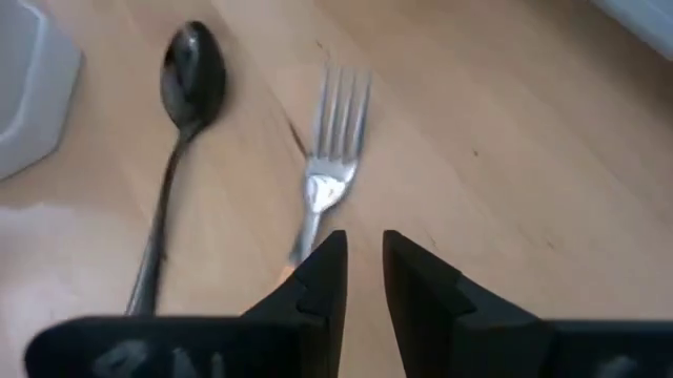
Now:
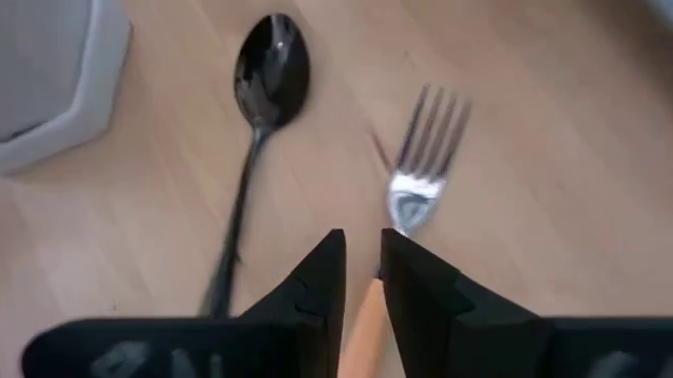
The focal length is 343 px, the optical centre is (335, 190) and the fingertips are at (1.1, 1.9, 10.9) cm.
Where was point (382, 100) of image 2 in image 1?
[296, 90]
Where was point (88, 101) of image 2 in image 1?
[32, 117]
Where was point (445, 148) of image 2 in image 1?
[355, 127]
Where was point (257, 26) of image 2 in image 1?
[175, 36]
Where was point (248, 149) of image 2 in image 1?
[175, 151]
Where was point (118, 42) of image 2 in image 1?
[67, 69]
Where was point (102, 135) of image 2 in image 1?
[52, 154]
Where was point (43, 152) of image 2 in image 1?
out of view
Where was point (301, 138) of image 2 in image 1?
[225, 135]
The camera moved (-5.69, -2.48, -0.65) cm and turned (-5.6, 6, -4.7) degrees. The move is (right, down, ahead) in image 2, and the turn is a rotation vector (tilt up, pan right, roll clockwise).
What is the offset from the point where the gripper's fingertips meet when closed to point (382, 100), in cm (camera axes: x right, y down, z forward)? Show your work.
Same point in image 1: (296, 90)
Lens distortion: small
Corrected for the turn = (296, 90) rotated by (5.6, -6, 4.7) degrees = (267, 46)
Parallax in x = 267 - 382 = -115 px
Pixels from centre = 267 - 335 = -68 px
Depth = (focal length * move right - pixels from centre * move ahead) / parallax = (343 * (-5.69) - (-68) * (-0.65)) / (-115) = (-1951.67 - 44.2) / (-115) = -1995.87 / (-115) = 17.4 cm
Right of the camera = (x - centre x) * depth / focal length = (382 - 335) * 17.4 / 343 = 2.4 cm
Down from the camera = (y - centre y) * depth / focal length = (100 - 190) * 17.4 / 343 = -4.6 cm
Offset = (right, down, depth) - fingertips = (2.4, -4.6, 17.4) - (1.1, 1.9, 10.9) = (1.3, -6.5, 6.5) cm
Between the fingers? no
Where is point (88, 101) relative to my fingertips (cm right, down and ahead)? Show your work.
Same point in image 1: (32, 117)
Lens distortion: small
Corrected for the turn = (32, 117) rotated by (5.6, -6, 4.7) degrees = (-41, 41)
Parallax in x = -41 - 88 = -129 px
Pixels from centre = -41 - 335 = -376 px
Depth = (focal length * move right - pixels from centre * move ahead) / parallax = (343 * (-5.69) - (-376) * (-0.65)) / (-129) = (-1951.67 - 244.4) / (-129) = -2196.07 / (-129) = 17.0 cm
Right of the camera: about -12.4 cm
Down from the camera: about -4.5 cm
Offset = (right, down, depth) - fingertips = (-12.4, -4.5, 17.0) - (1.1, 1.9, 10.9) = (-13.5, -6.4, 6.1) cm
Between the fingers? no
